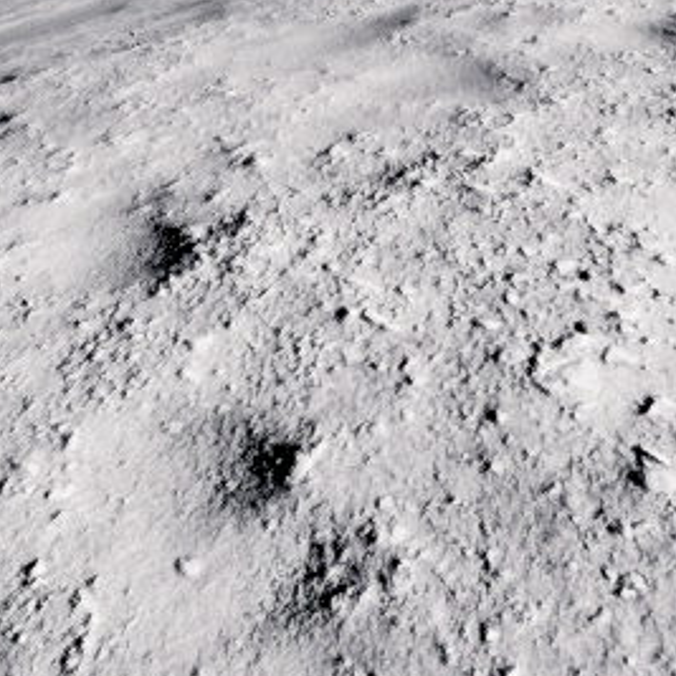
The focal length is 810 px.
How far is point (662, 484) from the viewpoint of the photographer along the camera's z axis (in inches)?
70.6

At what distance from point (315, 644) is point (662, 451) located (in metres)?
0.88

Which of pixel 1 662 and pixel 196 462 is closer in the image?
pixel 1 662

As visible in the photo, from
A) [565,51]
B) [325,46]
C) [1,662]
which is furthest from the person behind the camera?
[325,46]

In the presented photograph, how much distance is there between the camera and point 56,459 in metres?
2.11

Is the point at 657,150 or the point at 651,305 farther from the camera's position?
the point at 657,150

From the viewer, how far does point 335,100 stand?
441 cm

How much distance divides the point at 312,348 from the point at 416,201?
3.34 feet

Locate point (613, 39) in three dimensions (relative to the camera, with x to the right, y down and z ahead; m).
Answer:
(1.55, -1.71, 4.65)

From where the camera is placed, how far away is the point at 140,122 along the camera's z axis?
15.0ft

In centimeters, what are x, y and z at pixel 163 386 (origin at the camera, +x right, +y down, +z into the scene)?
(-52, 13, 233)

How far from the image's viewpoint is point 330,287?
105 inches

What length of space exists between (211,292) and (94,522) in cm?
105

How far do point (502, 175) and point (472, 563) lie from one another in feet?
6.41

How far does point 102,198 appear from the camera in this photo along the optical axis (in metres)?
3.64

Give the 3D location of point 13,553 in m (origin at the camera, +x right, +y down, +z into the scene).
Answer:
(-0.75, 0.49, 1.85)

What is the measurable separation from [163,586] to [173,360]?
86 centimetres

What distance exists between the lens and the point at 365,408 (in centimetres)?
213

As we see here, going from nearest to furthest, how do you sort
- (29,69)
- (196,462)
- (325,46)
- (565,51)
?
(196,462) → (565,51) → (325,46) → (29,69)

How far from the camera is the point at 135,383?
236 centimetres

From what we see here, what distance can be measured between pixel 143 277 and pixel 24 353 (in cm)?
53

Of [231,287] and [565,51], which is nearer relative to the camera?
[231,287]

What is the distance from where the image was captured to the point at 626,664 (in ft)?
4.81
